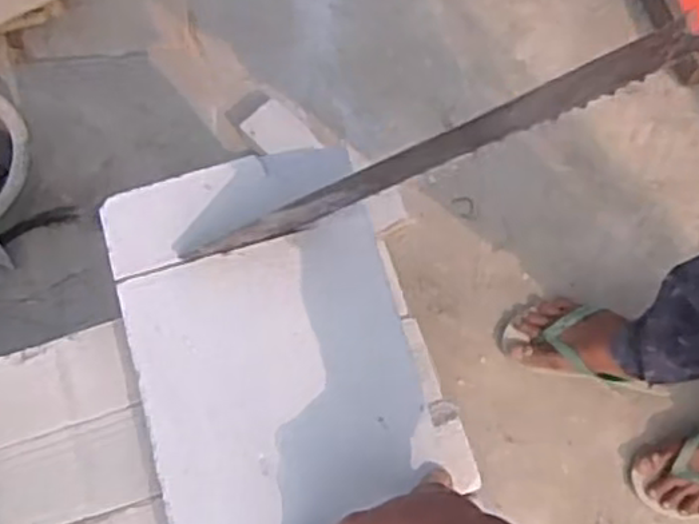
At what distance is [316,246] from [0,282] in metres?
0.912

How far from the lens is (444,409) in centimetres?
70.7

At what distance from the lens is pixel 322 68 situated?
1.444m

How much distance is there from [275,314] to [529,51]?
950 mm

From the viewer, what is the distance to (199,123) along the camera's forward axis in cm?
140.3

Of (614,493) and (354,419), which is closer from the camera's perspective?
(354,419)

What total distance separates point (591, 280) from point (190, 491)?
0.886 metres

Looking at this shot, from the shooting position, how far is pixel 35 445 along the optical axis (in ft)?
2.357

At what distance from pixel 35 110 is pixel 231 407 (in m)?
0.934

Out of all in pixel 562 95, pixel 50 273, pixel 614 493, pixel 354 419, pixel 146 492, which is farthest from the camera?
pixel 50 273

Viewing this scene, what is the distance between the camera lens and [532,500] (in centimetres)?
124.9

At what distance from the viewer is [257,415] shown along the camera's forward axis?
0.636 metres

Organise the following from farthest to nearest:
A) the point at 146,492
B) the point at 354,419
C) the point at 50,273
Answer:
the point at 50,273 > the point at 146,492 > the point at 354,419

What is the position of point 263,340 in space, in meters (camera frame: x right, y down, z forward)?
(-0.064, 0.059, 0.651)

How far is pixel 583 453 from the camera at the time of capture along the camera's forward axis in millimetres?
1282

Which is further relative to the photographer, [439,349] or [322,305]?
[439,349]

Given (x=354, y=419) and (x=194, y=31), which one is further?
(x=194, y=31)

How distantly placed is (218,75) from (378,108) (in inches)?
10.96

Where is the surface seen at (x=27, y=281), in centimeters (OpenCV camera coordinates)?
(-52.2, 3.1, 140.7)

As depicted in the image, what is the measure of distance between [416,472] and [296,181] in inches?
9.60

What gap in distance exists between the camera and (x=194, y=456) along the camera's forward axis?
0.629 m

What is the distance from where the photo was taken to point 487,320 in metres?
1.341

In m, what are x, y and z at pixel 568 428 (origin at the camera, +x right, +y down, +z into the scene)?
(0.331, 0.250, 1.295)
